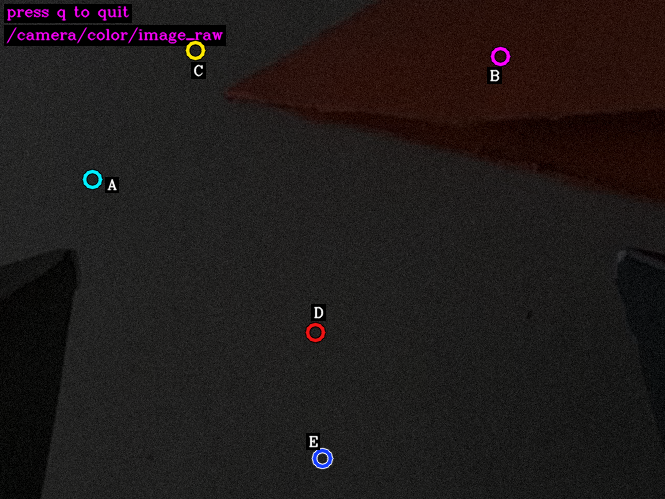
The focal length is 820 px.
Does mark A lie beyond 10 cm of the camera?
Yes.

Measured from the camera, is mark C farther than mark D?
Yes.

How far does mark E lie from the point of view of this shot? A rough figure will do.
13 cm.

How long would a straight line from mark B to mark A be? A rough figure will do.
9 cm.

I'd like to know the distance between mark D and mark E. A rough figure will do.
2 cm.

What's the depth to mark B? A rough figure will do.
12 cm.

